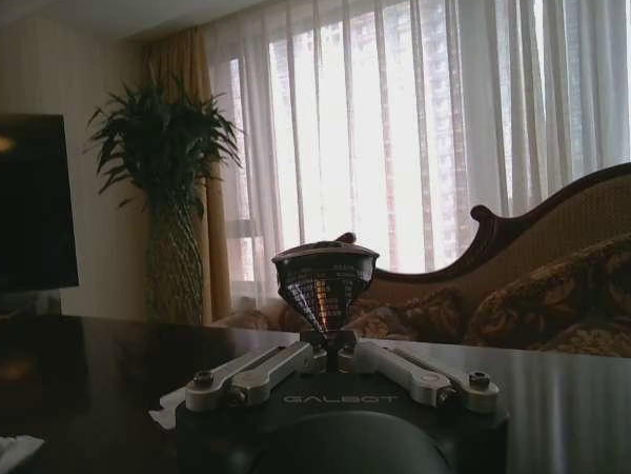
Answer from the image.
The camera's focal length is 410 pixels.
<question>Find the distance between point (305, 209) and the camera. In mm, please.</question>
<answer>Roughly 2483 millimetres.</answer>
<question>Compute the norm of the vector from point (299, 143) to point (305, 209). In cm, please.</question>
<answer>Roughly 39.2 centimetres.</answer>
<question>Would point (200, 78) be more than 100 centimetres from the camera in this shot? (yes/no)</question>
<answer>Yes.</answer>
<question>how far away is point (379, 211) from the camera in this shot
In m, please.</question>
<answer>Roughly 2.280 metres.</answer>
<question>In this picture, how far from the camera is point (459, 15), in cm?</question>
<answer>Roughly 205.6 centimetres.</answer>
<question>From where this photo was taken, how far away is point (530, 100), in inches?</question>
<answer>Roughly 76.6 inches.</answer>
